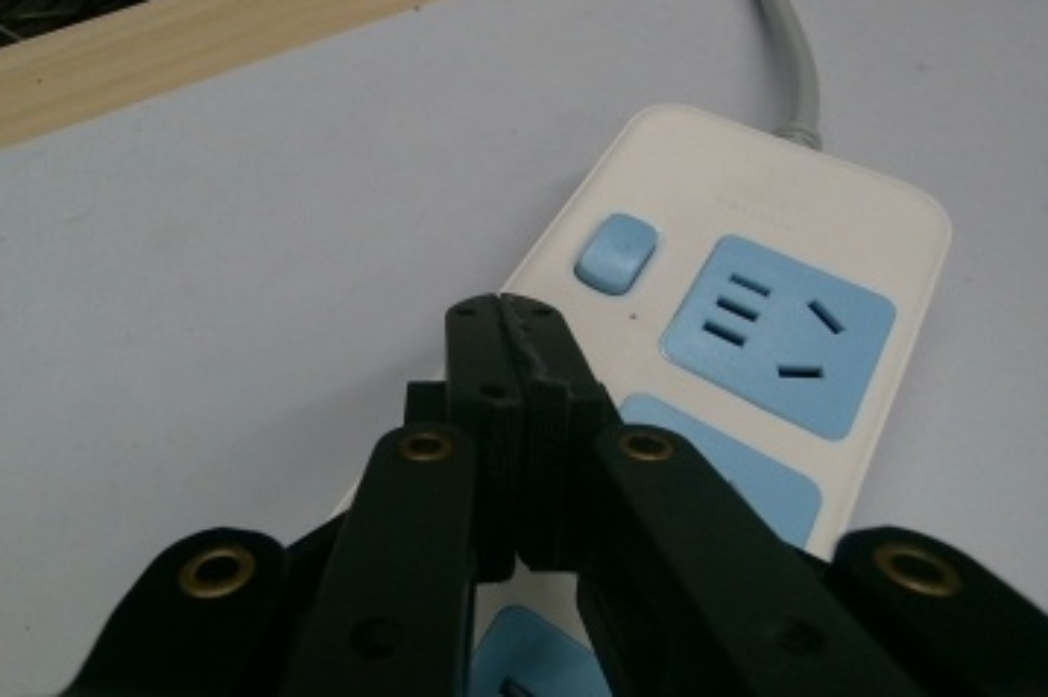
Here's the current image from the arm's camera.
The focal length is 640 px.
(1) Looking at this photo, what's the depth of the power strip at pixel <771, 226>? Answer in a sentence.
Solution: The camera is 12.7cm from the power strip at pixel <771, 226>.
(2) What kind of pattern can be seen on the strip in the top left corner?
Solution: Light wood grain
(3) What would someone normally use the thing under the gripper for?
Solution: It is used to plug in and power several electrical devices.
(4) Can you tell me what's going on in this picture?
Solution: A black gripper with its jaws closed is held over a white power strip with blue sockets and a blue switch, lying on a pale grey surface.
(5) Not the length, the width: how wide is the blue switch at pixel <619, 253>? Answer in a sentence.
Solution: It's about 1.1cm across.
